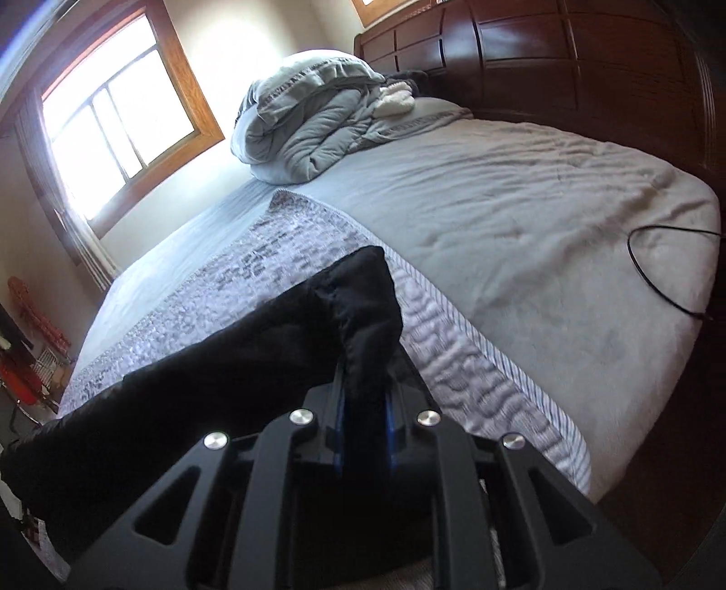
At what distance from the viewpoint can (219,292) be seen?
462 millimetres

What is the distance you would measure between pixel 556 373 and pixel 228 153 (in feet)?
7.021

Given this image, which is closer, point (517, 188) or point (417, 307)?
point (417, 307)

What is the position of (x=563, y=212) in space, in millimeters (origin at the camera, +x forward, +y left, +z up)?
(283, -258, 112)

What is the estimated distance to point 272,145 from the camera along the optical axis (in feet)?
2.682

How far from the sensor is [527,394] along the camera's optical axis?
0.168 metres

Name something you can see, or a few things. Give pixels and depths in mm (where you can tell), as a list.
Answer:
- pants [227, 363]
- folded grey duvet [313, 123]: 785 mm
- black cable [642, 273]
- dark wooden headboard [545, 55]

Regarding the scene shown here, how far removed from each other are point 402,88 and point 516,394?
1006 millimetres

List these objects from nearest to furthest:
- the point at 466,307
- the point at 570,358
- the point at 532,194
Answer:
the point at 570,358 → the point at 466,307 → the point at 532,194

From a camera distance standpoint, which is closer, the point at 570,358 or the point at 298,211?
the point at 570,358

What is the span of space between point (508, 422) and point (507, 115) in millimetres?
883

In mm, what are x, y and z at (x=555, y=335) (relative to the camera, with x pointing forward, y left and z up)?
(189, -157, -30)

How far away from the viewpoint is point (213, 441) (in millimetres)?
63

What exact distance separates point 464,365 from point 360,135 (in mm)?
887

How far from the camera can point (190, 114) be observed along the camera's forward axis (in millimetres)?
1388

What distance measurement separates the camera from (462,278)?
10.62 inches

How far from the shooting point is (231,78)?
4.408ft

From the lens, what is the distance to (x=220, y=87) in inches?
53.32
